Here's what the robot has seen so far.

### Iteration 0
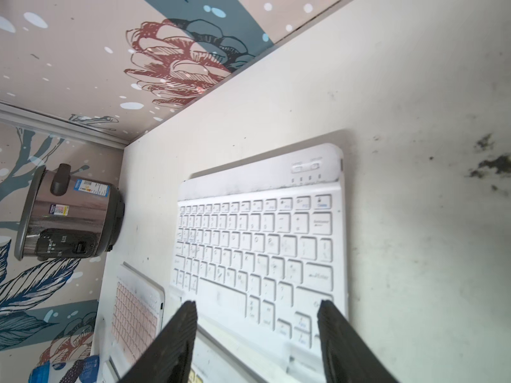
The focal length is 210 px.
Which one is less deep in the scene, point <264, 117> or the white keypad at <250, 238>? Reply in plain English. The white keypad at <250, 238> is nearer.
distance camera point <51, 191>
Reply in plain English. Looks like 46.7 cm.
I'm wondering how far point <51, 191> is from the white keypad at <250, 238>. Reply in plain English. It's about 51.3 cm.

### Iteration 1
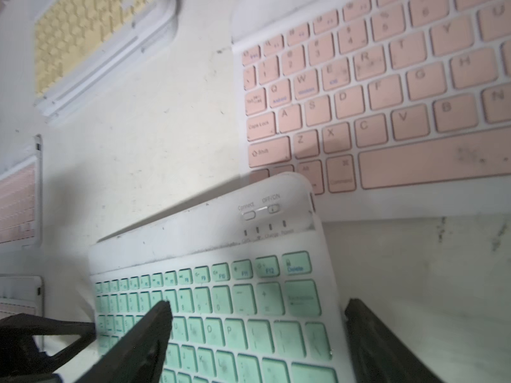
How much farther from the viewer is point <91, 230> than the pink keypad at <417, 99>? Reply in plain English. 13.2 cm farther.
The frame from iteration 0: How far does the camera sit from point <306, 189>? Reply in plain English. I'd estimate 16.5 cm.
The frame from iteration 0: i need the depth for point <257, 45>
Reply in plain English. Roughly 27.8 cm.
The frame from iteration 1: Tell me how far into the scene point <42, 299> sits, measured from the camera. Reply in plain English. About 28.7 cm from the camera.
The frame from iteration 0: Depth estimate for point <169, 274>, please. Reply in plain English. I'd estimate 33.6 cm.
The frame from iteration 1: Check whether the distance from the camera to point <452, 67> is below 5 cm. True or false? false
